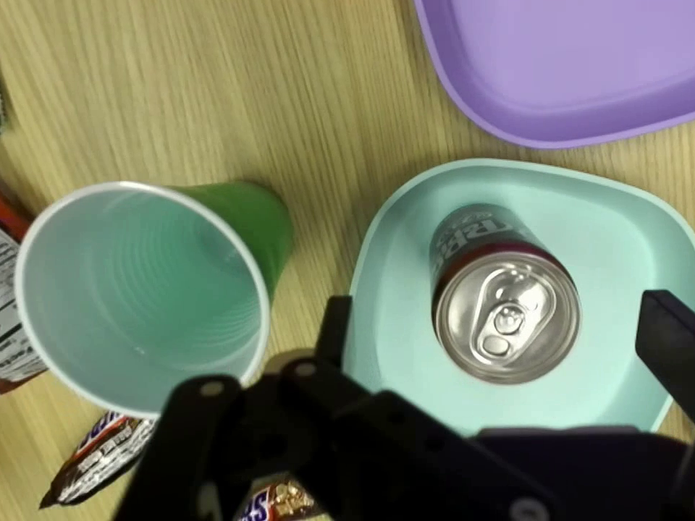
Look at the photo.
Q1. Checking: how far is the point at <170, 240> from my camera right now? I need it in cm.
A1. Somewhere near 28.7 centimetres.

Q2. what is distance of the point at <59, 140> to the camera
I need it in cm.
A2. It's about 30.8 centimetres away.

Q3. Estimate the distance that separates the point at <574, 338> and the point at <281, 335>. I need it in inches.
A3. That's roughly 7.3 inches.

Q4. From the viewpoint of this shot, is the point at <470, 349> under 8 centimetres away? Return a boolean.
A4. false

